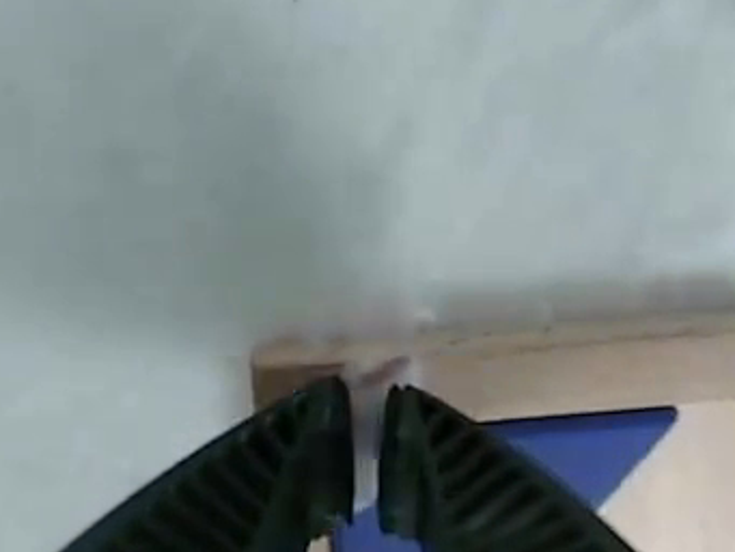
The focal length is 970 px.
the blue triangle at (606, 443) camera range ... 0.133 metres
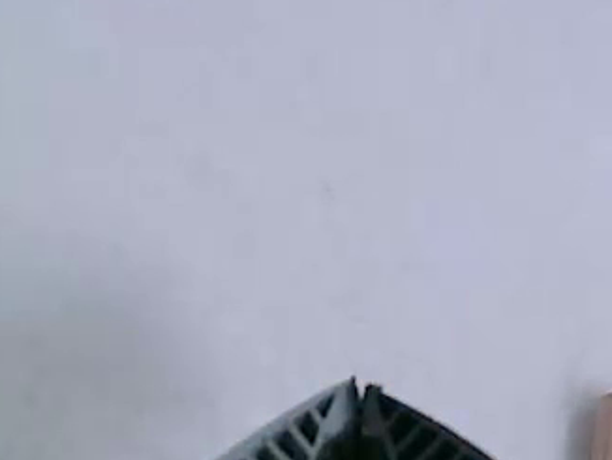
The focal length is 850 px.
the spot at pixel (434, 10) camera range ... 0.217 metres
